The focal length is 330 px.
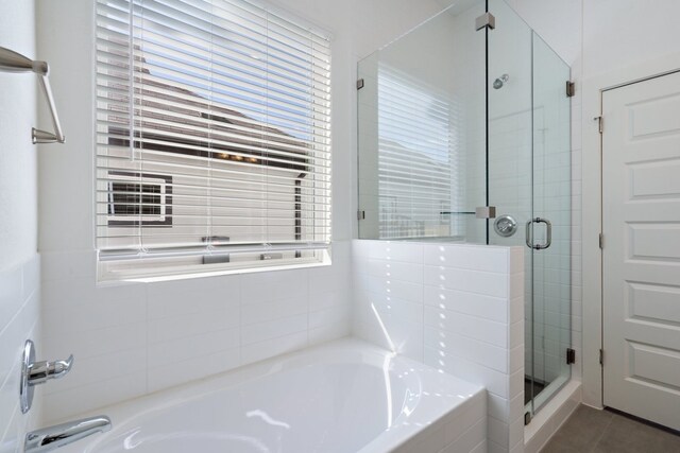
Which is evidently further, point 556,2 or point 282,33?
point 556,2

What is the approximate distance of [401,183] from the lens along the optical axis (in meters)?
2.02

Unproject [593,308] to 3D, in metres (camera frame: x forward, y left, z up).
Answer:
(2.18, -1.69, -0.54)

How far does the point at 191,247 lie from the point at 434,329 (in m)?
1.23

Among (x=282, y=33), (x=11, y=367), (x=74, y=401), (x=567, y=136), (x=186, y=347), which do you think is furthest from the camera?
(x=567, y=136)

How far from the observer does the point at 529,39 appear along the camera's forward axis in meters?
1.86

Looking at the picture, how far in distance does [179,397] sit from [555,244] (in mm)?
2306

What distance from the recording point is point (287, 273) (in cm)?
179

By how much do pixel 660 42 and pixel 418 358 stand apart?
231cm

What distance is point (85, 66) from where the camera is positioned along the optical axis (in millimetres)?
1231

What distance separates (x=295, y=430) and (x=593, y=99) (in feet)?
8.75

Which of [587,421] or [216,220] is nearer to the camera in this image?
[216,220]

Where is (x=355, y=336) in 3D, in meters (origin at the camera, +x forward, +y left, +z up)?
(2.06, -0.10, -0.70)

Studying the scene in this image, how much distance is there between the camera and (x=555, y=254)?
2154mm

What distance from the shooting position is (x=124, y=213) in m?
1.35

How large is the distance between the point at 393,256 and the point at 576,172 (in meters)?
1.50

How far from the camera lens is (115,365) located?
1.28 metres

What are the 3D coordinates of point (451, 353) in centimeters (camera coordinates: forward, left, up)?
(155, -53, -60)

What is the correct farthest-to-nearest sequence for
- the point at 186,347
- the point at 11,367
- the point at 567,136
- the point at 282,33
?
1. the point at 567,136
2. the point at 282,33
3. the point at 186,347
4. the point at 11,367

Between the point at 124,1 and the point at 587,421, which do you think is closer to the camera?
the point at 124,1

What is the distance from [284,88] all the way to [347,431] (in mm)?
1793

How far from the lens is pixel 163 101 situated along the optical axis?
4.76 feet

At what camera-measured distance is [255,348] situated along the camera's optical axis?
5.48 ft
